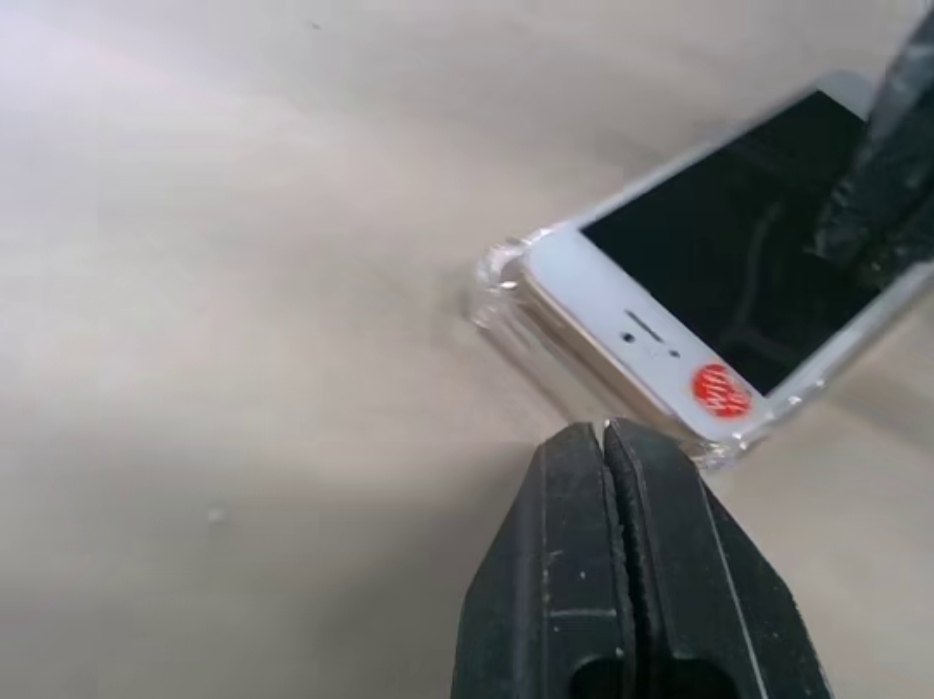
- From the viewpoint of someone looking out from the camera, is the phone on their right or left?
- Right
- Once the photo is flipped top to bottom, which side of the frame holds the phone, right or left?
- Right
